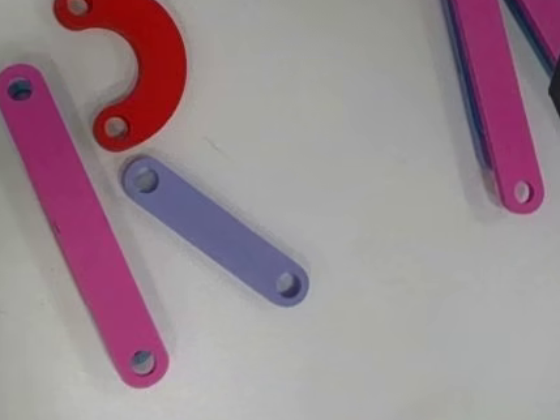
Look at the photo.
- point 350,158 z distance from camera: 0.359m
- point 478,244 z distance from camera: 0.378m
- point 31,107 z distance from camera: 0.305m
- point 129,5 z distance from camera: 0.323m
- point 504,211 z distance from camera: 0.382m
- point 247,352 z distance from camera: 0.345m
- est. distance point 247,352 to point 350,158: 0.090m
